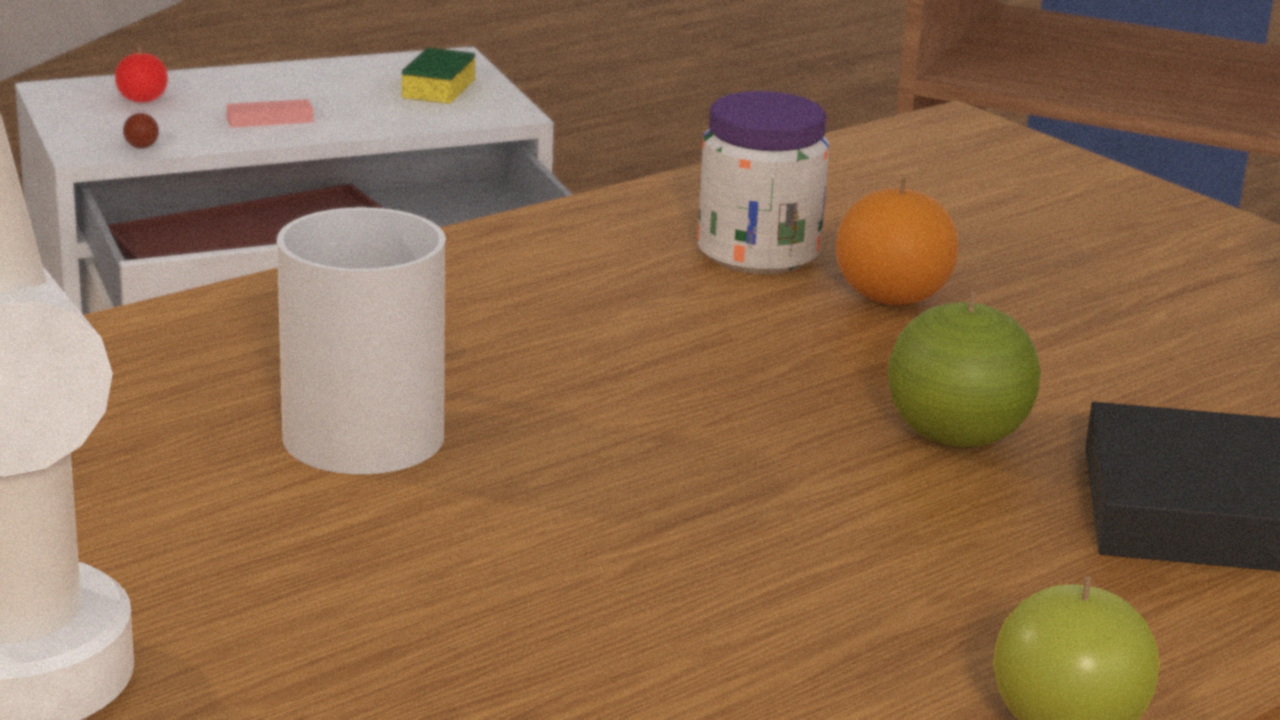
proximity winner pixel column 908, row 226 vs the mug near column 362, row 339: The mug near column 362, row 339.
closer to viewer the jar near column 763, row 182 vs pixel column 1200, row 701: Pixel column 1200, row 701.
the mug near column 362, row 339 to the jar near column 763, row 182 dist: 0.34 m.
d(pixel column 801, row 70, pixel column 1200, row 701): 3.54 m.
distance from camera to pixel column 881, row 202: 1.34 m.
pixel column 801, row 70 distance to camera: 4.46 m.
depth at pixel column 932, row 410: 1.17 m.
